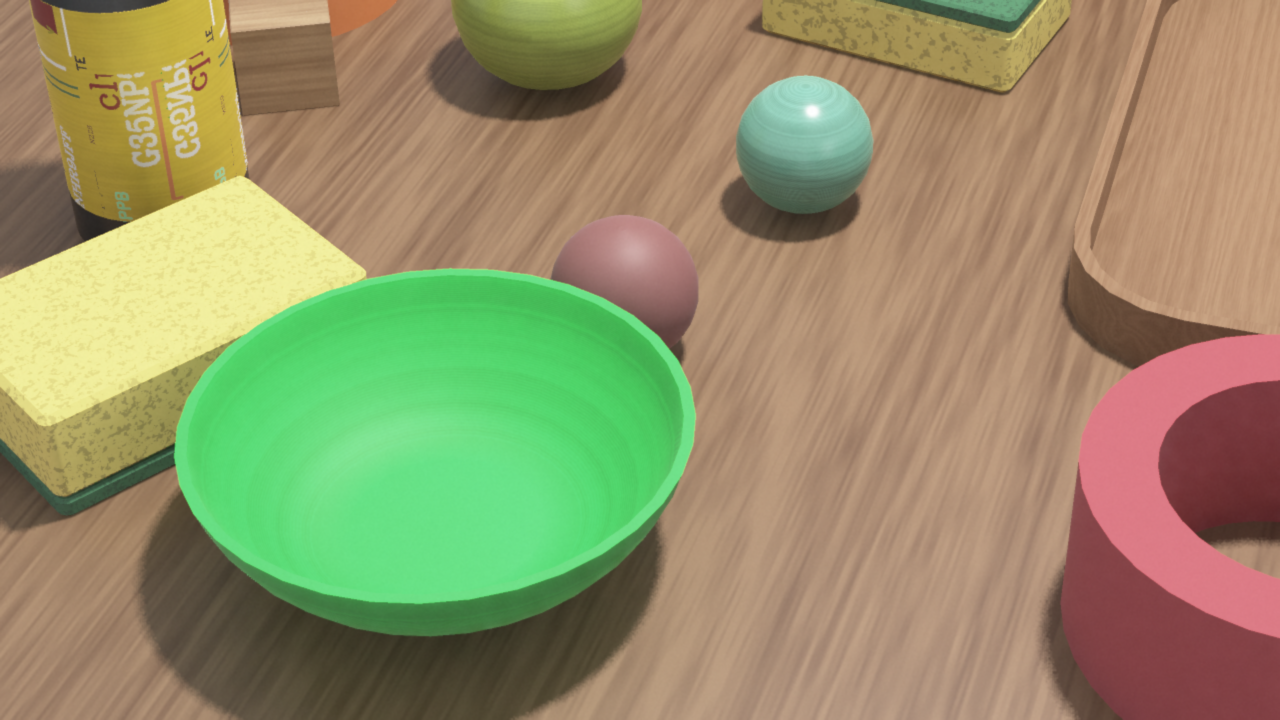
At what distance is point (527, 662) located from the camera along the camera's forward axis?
1.898 ft

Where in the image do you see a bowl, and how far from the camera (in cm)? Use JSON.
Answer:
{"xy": [436, 448], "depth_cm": 63.8}

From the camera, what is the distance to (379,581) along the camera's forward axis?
1.958 feet

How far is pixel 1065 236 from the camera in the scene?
2.353ft

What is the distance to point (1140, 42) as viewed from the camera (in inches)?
30.25

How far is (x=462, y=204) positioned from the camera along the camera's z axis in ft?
2.421

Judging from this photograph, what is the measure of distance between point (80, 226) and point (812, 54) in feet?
0.844

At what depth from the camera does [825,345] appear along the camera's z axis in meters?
0.677

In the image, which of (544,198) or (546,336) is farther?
(544,198)

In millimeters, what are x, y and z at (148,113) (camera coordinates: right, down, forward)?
(-145, -73, 685)

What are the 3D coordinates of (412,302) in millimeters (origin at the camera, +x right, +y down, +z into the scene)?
(-63, -16, 643)

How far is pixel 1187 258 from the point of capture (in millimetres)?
702

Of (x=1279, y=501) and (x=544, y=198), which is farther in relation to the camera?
(x=544, y=198)

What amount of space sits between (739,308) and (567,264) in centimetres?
6.5

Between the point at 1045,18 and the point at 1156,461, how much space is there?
274 millimetres

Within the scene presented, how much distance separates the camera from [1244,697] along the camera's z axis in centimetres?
52.7

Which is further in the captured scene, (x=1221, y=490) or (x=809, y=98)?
(x=809, y=98)

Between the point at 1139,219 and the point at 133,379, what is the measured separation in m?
0.311
